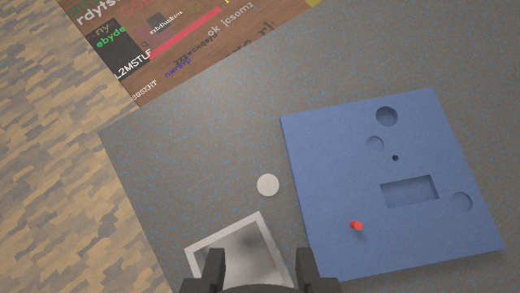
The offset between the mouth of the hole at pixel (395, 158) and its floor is 0.8 cm.
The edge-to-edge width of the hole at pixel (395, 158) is 0.7 cm.
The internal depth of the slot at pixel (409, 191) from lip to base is 0.6 cm.
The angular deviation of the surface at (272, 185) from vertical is 90 degrees.
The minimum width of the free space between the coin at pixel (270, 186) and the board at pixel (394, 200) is 1.5 cm.
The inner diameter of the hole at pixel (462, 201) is 1.9 cm.
